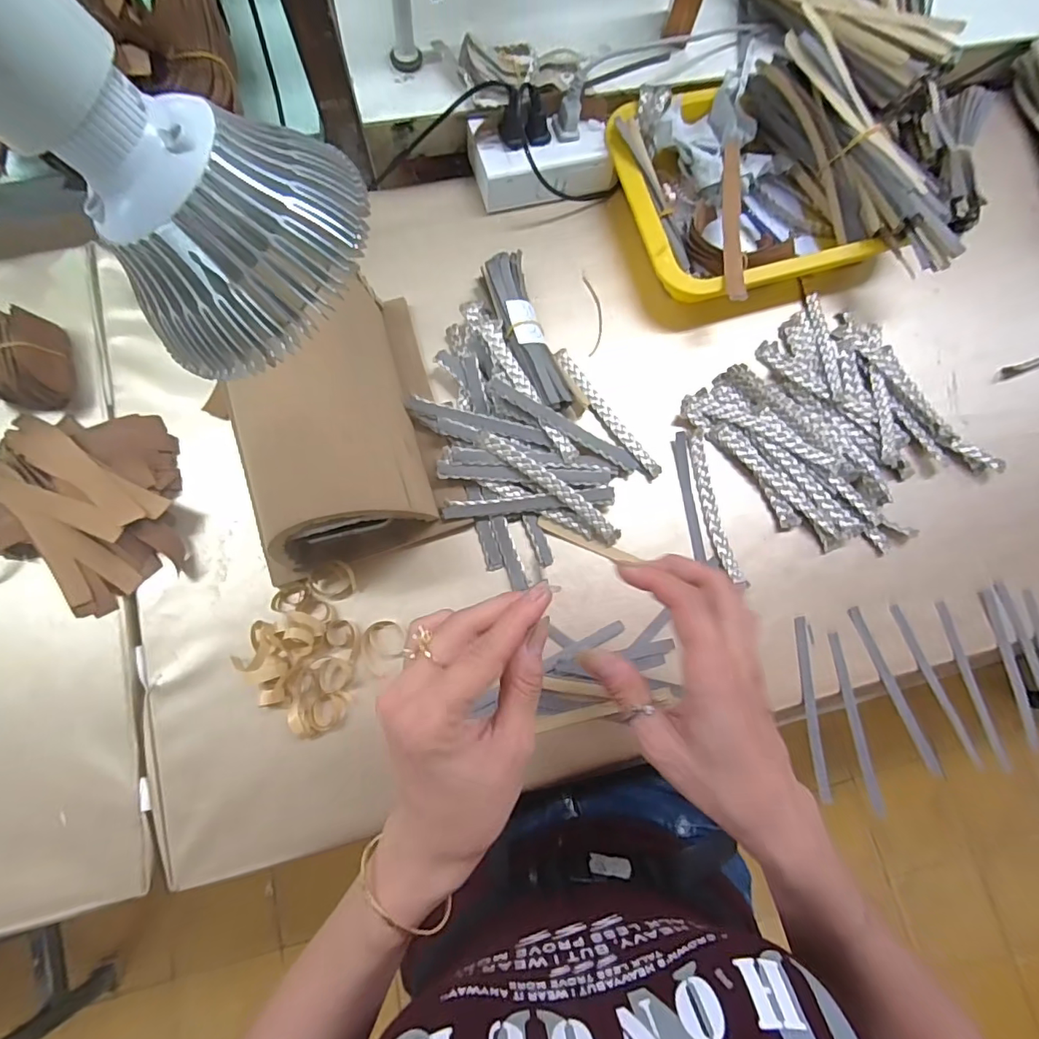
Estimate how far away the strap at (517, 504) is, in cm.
40.7
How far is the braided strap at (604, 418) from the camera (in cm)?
43.8
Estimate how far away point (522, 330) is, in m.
0.42
